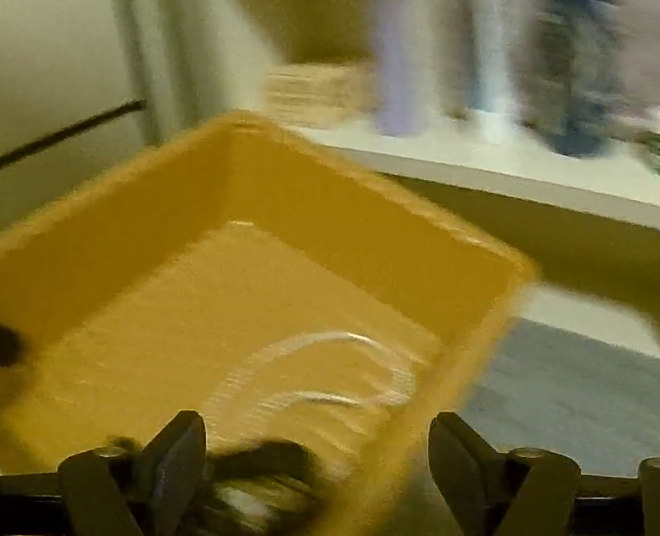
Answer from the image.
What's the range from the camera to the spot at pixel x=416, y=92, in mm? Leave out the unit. 387
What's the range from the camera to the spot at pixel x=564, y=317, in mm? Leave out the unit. 368
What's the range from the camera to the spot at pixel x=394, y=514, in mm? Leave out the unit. 258
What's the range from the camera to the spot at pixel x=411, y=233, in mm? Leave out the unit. 350
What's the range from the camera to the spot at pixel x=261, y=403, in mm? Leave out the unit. 305
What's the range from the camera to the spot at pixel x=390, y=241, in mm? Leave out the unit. 358
